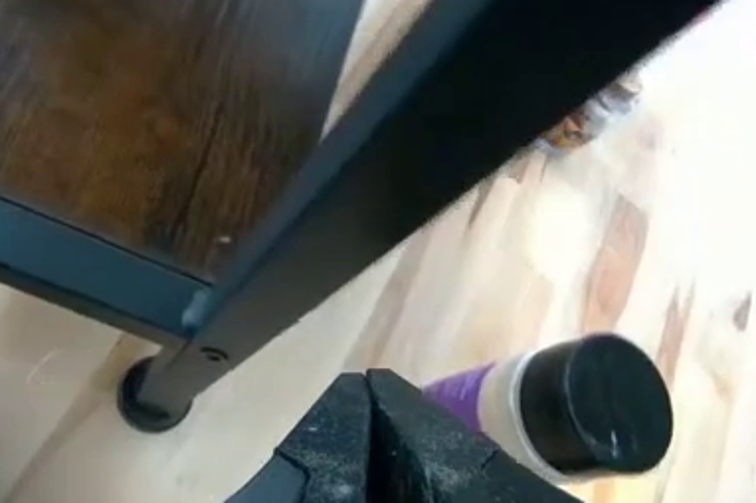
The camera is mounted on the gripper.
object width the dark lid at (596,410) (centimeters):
5
